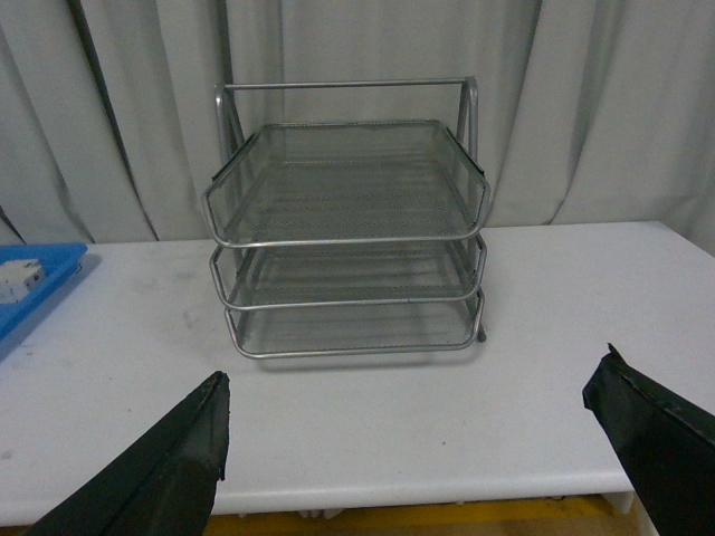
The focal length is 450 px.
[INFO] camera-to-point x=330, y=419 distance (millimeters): 420
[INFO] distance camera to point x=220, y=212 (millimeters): 443
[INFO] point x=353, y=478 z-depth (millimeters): 367
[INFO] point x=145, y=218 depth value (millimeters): 715
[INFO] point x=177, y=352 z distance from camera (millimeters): 511
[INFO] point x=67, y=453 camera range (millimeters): 399
